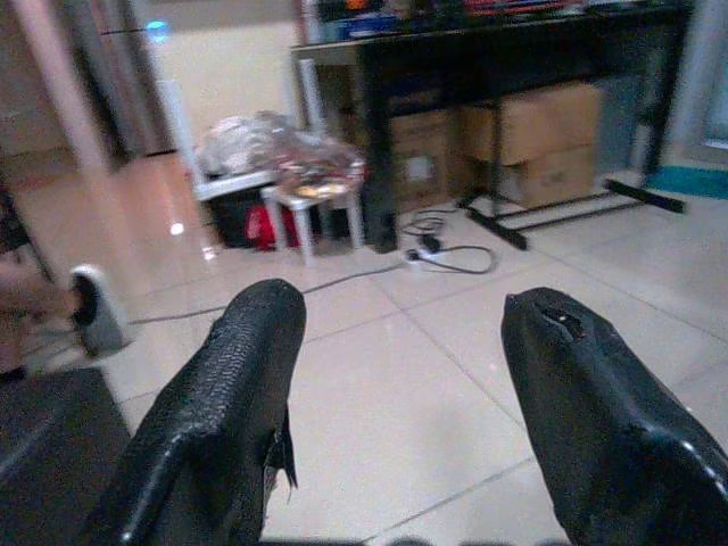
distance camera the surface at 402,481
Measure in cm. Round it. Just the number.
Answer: 82
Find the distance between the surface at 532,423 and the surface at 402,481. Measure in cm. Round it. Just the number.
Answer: 81
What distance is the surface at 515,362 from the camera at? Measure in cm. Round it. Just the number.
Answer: 11
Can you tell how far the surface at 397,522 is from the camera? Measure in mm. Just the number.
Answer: 764
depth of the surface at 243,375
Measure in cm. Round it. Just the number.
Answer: 7
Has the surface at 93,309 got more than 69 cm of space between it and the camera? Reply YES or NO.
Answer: YES
